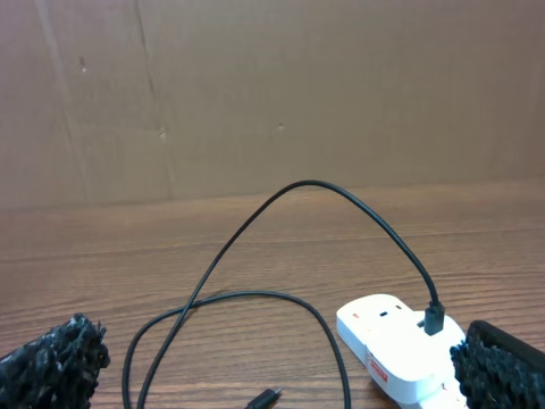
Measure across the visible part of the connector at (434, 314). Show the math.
Actual size: about 2.1 cm
Endpoints: (434, 303), (434, 333)
Size in pixels = 333 - 303 = 30 px
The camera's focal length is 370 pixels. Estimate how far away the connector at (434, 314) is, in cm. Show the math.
Depth = focal length * actual size / size in pixels = 370 * 2.1 / 30 = 25.9 cm
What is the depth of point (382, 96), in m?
0.57
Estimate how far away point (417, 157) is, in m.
0.61
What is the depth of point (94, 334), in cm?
9.1
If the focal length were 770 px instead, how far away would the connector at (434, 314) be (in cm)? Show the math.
Depth = focal length * actual size / size in pixels = 770 * 2.1 / 30 = 53.9 cm
